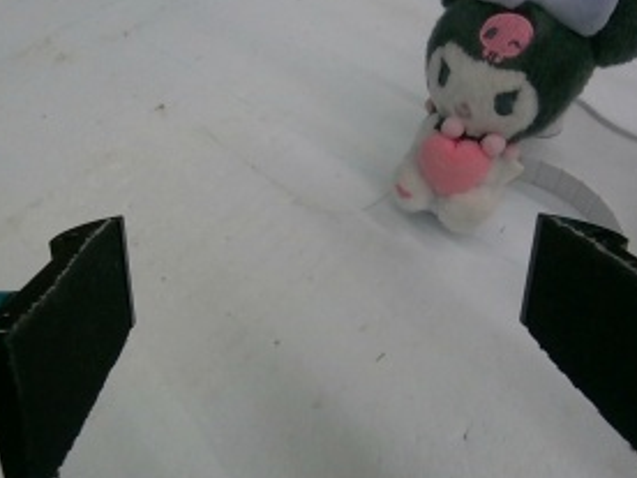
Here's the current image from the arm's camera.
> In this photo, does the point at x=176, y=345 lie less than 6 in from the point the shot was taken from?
nope
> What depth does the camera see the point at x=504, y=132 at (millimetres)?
The point at x=504, y=132 is at a depth of 208 mm.
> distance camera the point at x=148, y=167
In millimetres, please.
From the viewpoint of this photo, the point at x=148, y=167 is 293 mm away.
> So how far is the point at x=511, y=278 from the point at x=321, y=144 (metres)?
The distance separating the point at x=511, y=278 and the point at x=321, y=144 is roughly 0.126 m.
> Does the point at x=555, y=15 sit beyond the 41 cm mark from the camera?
nope
